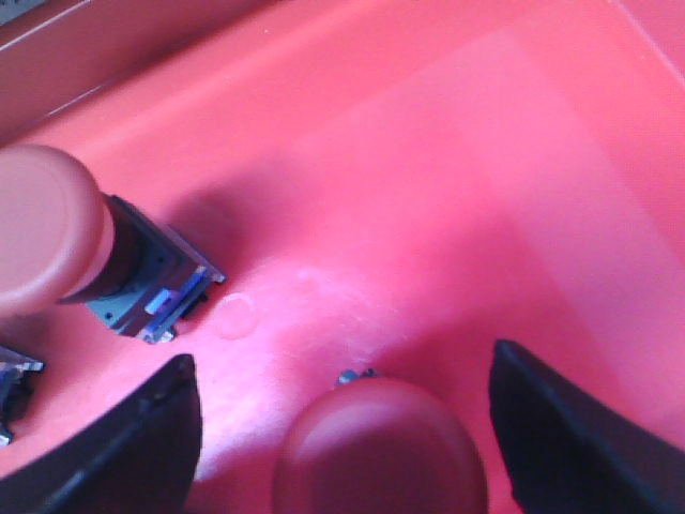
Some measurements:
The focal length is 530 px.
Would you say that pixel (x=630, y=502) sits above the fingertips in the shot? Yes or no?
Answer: no
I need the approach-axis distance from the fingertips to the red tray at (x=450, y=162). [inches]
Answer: 3.1 inches
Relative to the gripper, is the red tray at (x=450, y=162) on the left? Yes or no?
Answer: no
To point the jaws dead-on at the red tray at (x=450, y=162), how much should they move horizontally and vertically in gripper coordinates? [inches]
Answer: right 1.3 inches and up 1.3 inches
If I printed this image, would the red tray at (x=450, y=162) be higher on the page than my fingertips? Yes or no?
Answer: yes
